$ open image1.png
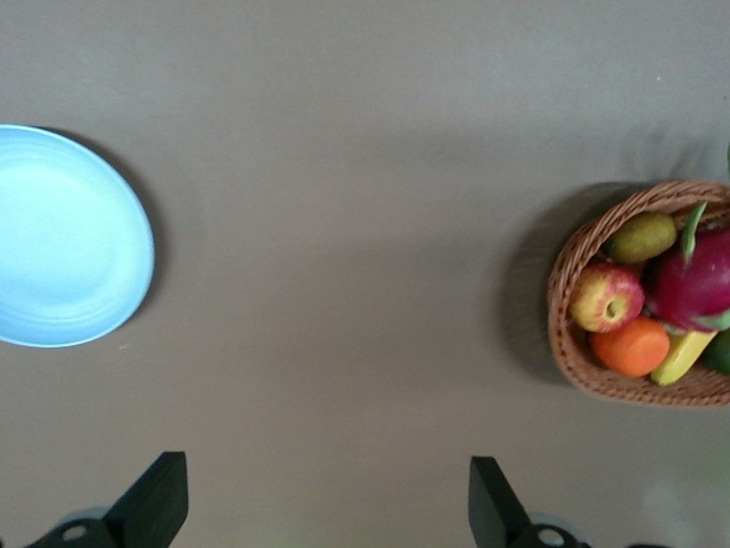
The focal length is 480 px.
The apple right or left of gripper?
right

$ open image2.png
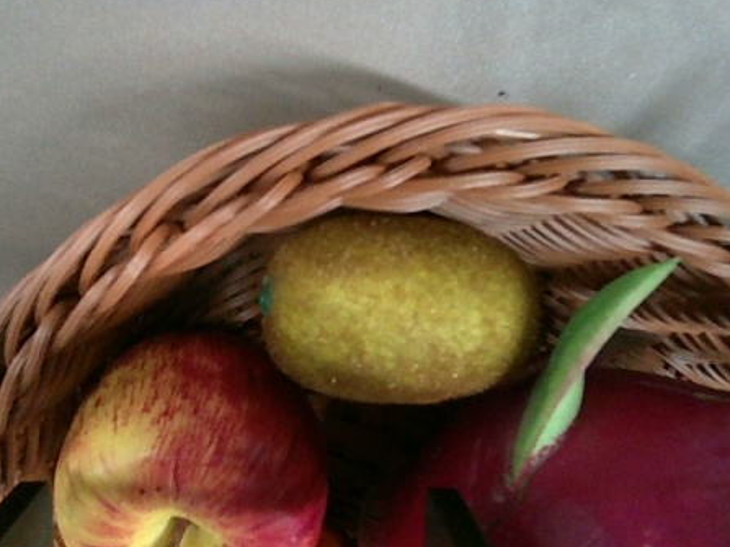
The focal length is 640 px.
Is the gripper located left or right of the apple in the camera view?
right

